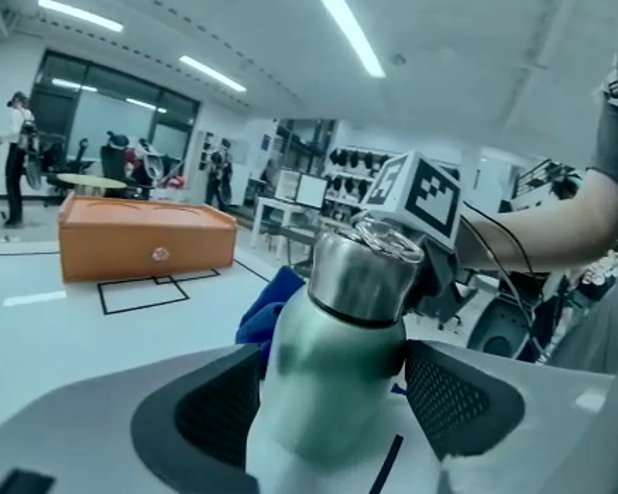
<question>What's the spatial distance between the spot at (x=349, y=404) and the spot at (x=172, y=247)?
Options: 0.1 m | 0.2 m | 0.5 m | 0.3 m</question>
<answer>0.3 m</answer>
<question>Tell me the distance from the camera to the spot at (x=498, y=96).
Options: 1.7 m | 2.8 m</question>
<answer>1.7 m</answer>
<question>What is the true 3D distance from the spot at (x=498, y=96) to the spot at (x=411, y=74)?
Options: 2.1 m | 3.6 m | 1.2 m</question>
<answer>1.2 m</answer>
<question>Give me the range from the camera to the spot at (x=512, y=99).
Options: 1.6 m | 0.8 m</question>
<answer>1.6 m</answer>
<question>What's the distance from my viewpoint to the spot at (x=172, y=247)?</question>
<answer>0.3 m</answer>
